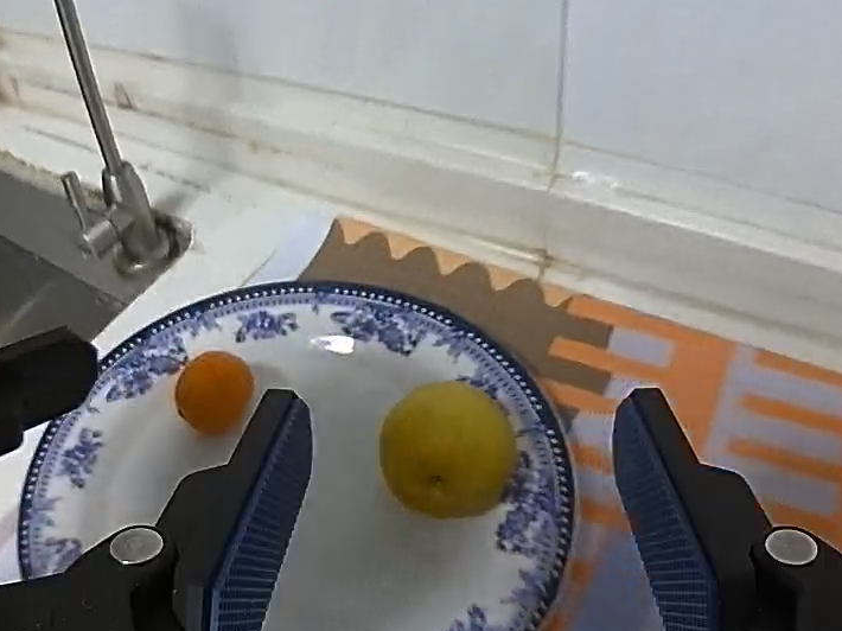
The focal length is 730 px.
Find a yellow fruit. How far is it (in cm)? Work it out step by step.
Pixel: (447, 444)
Endpoints: (380, 449), (516, 449)
Span in pixels = 516 - 380 = 136 px
Physical span ≈ 4.8 cm
Depth = focal length * physical span / span in pixels = 730 * 4.8 / 136 = 25.8 cm
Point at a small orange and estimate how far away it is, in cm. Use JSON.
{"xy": [216, 386], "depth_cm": 28.0}
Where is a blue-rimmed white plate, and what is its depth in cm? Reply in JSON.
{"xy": [401, 616], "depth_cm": 22.3}
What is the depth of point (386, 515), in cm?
25.8
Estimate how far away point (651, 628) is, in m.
0.221
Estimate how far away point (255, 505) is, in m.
0.085
